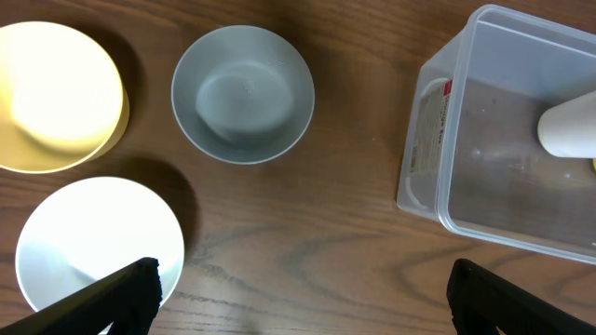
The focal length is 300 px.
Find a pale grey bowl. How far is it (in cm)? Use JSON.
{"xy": [243, 87], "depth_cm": 30.0}
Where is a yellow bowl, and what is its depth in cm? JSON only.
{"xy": [62, 93], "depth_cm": 27.4}
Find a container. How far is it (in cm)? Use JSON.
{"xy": [507, 194], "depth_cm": 33.9}
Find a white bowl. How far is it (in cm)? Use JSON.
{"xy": [102, 224], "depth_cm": 27.2}
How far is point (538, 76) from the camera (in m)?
0.32
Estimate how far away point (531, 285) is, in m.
0.34
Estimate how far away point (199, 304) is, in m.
0.28
